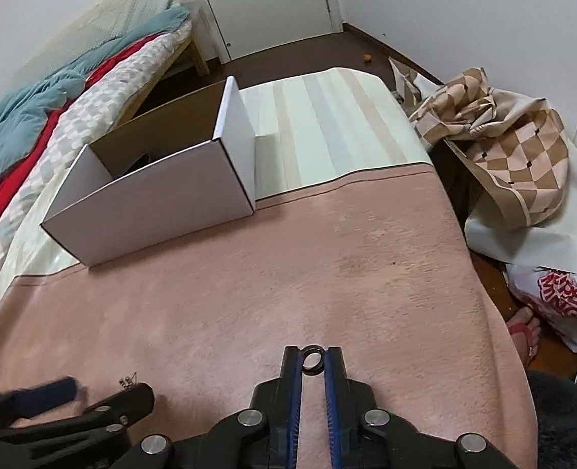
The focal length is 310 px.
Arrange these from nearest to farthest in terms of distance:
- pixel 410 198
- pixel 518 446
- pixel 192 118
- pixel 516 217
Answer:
1. pixel 518 446
2. pixel 410 198
3. pixel 192 118
4. pixel 516 217

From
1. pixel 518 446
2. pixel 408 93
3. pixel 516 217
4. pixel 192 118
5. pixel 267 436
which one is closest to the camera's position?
pixel 267 436

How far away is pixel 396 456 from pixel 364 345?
3.94 inches

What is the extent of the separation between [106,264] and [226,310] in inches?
5.78

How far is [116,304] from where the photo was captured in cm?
22.0

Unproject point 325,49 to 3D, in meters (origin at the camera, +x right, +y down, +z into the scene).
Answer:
(0.215, -1.222, 1.781)

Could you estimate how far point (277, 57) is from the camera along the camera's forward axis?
187.4cm

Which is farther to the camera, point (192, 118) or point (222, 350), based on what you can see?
point (192, 118)

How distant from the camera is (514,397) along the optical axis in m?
0.12

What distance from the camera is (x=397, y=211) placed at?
203 mm

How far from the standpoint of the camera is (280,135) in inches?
11.82

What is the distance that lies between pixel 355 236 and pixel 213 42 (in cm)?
235.8

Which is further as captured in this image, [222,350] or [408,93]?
[408,93]

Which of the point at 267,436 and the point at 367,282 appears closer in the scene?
the point at 267,436

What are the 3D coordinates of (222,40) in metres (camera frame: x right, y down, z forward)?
(-0.509, -1.448, 1.971)

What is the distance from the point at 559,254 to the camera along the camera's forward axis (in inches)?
15.75

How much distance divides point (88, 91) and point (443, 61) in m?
1.25

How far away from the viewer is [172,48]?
124.3 cm

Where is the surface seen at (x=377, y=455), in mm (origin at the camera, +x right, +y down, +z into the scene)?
(20, 52, 58)

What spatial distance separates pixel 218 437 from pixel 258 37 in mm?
2480

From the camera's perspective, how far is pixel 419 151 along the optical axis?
239 mm

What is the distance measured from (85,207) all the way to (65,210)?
2.1 centimetres

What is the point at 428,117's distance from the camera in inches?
21.47
